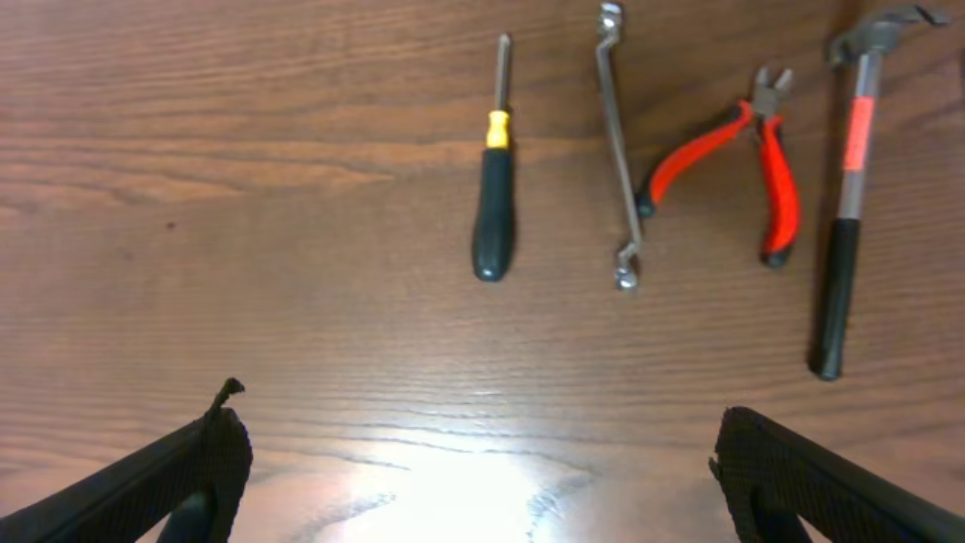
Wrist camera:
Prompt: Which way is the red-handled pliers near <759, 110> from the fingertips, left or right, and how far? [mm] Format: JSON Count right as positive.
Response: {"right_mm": 149}

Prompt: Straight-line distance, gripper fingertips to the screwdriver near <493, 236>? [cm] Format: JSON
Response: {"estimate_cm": 18.8}

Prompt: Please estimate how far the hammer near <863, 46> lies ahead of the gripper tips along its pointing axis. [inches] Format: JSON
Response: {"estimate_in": 7.4}

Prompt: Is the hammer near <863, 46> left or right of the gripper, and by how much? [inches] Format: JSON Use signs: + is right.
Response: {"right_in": 7.3}

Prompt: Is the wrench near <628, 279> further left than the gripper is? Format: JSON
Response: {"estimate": false}

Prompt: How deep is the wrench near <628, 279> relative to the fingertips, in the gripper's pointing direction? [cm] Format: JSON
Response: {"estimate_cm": 17.0}

